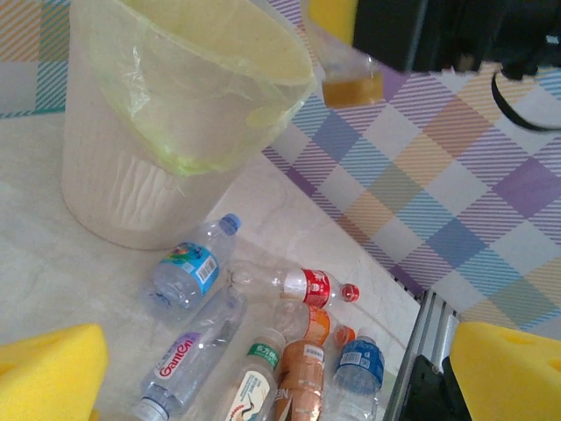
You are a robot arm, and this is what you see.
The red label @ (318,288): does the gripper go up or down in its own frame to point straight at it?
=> Down.
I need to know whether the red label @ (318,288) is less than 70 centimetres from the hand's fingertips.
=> Yep.
